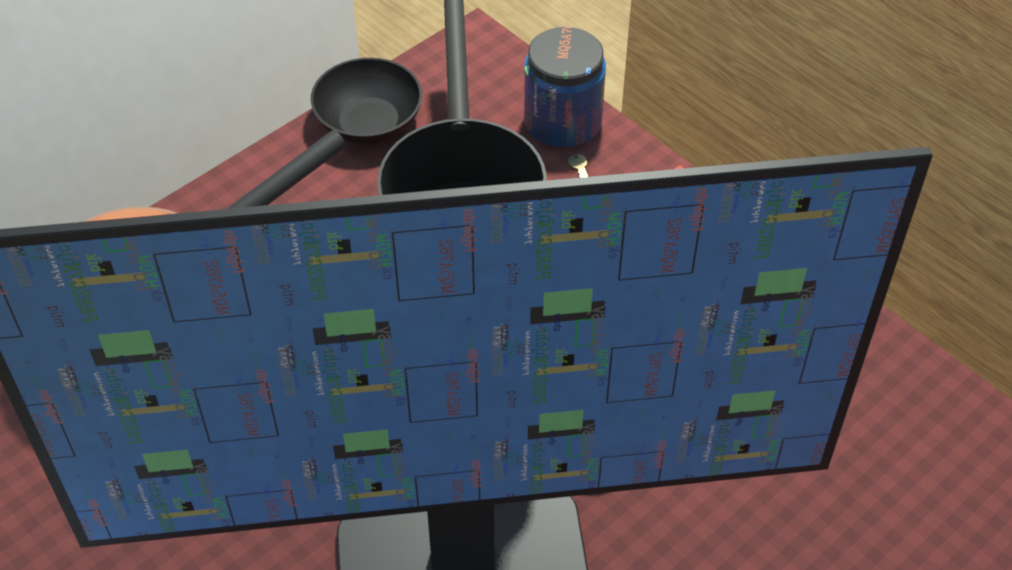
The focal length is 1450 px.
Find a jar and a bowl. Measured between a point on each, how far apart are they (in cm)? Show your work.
Jar: pixel (564, 87), depth ≈ 154.6 cm
Bowl: pixel (366, 99), depth ≈ 166.0 cm
Gap in the image plane ≈ 22.1 cm
Depth gap = 166.0 - 154.6 = 11.4 cm
Distance = √(gap in the image plane² + depth gap²) = √(22.1² + 11.4²) = 24.9 cm
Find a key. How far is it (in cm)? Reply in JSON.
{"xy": [578, 164], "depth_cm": 159.9}
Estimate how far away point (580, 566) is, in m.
1.288
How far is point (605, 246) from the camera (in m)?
0.932
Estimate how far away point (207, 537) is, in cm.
131.7
